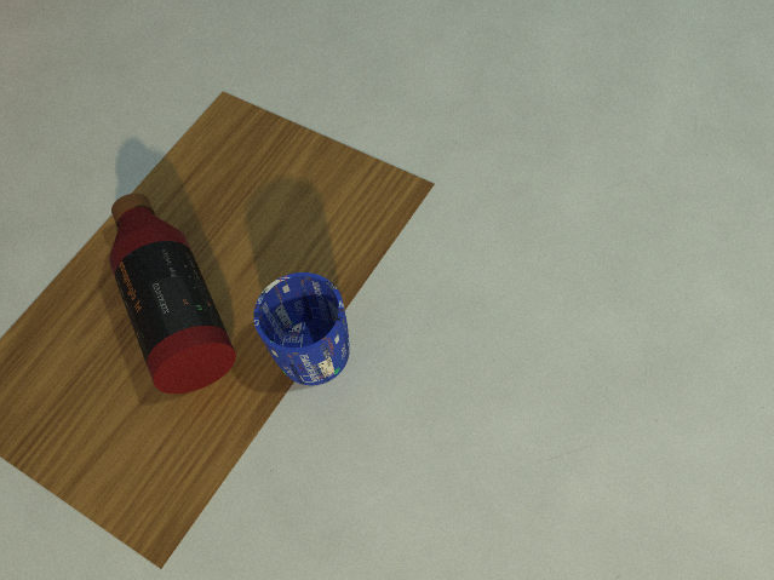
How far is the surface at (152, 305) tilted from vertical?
73°

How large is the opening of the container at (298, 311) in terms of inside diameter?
5.4 cm

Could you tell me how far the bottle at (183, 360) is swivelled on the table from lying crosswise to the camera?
64°

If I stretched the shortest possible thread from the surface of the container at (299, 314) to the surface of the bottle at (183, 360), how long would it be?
2.3 cm

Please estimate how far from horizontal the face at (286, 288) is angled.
88°

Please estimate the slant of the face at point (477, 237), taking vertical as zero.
90°

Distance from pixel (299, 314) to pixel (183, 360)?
9.0 cm

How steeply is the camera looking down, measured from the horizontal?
60°

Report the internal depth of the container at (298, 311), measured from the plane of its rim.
5.6 cm

